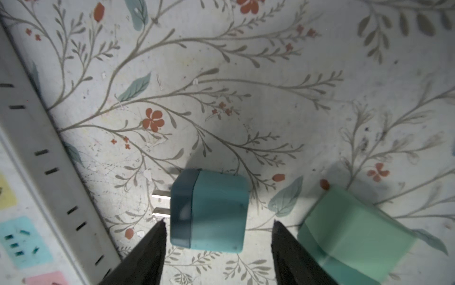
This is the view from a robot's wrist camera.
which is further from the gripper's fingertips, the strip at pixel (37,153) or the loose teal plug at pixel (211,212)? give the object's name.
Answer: The strip.
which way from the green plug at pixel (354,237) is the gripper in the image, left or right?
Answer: Left.
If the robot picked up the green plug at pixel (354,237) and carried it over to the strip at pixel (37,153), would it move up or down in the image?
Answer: Up.
